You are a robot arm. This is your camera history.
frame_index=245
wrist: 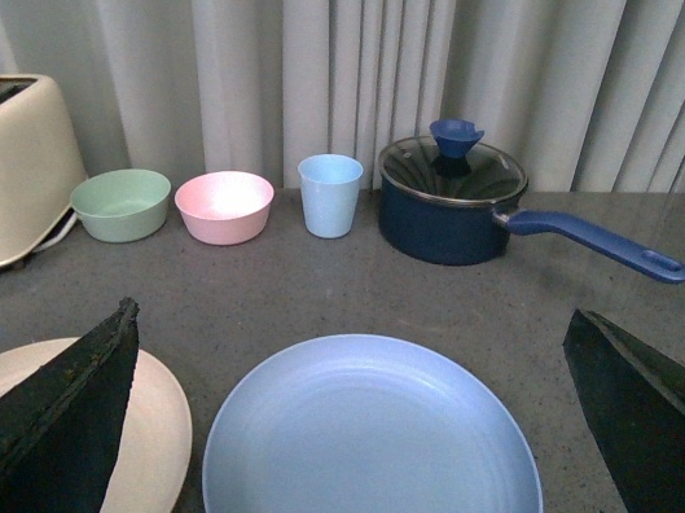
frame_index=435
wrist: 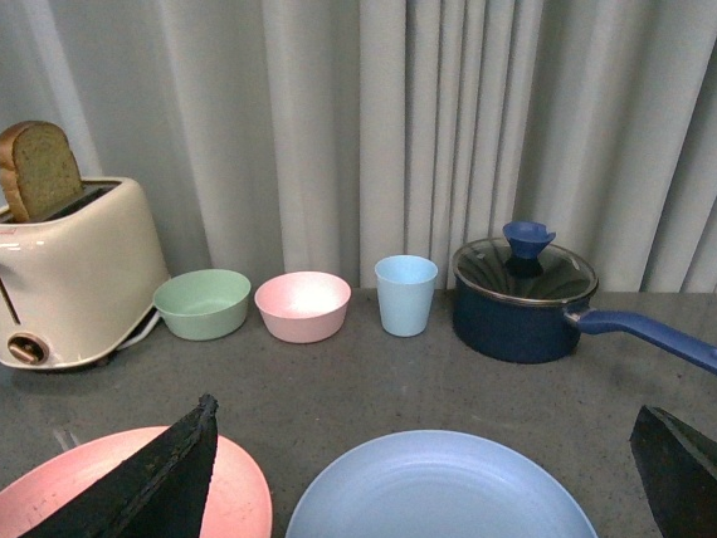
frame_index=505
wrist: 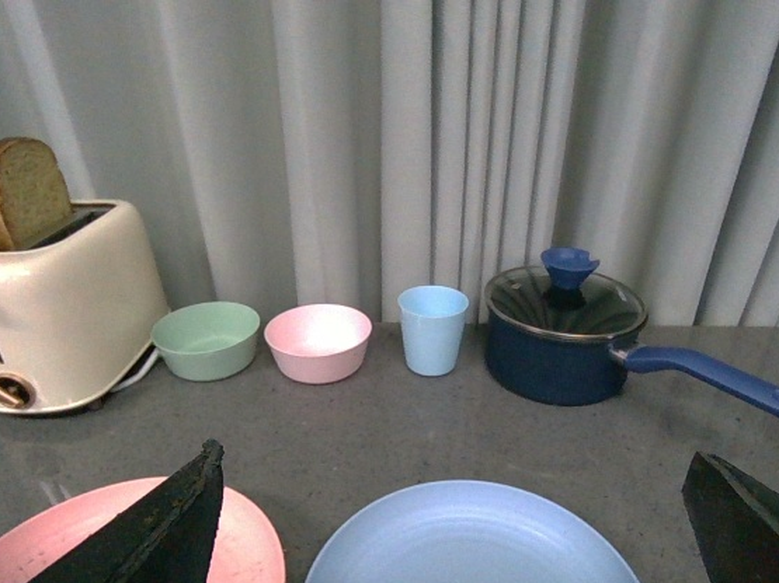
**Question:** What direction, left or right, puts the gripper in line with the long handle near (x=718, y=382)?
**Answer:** Right

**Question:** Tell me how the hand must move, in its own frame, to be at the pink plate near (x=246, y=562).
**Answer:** 4.6 in to the left, 10.0 in down, 7.1 in forward

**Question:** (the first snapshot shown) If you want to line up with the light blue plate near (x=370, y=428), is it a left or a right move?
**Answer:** Right

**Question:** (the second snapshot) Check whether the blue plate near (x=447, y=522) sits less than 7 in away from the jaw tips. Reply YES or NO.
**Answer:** NO

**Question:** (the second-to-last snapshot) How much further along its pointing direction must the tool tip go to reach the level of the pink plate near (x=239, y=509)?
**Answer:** 6.9 in

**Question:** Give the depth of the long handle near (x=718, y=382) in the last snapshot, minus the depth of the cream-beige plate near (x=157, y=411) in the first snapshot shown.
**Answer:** 2.9 in

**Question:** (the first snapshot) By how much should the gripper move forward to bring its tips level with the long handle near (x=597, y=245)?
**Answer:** 12.0 in

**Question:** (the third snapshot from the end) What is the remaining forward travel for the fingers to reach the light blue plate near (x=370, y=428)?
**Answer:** 7.0 in

